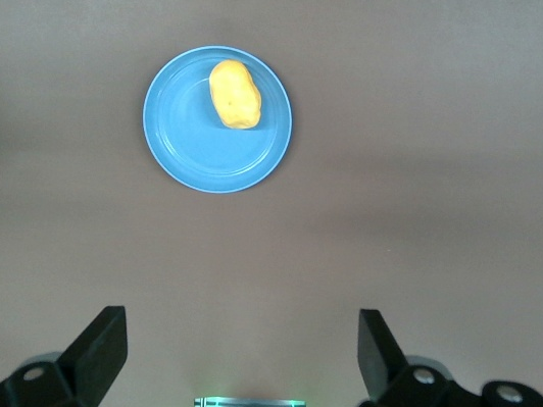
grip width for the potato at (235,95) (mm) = 58
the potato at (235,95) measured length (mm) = 91
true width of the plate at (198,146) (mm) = 200
